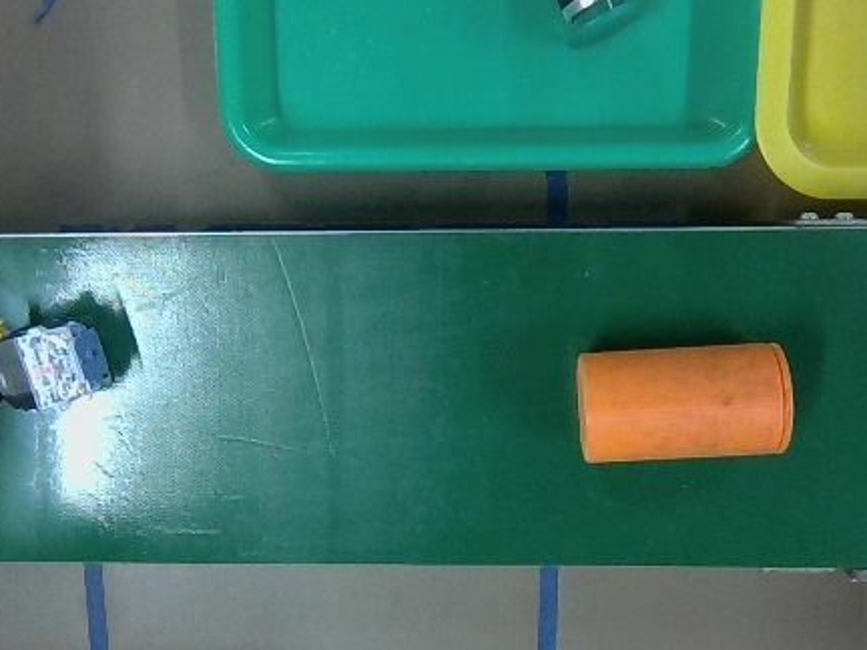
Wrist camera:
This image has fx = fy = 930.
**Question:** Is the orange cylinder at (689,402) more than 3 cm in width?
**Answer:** yep

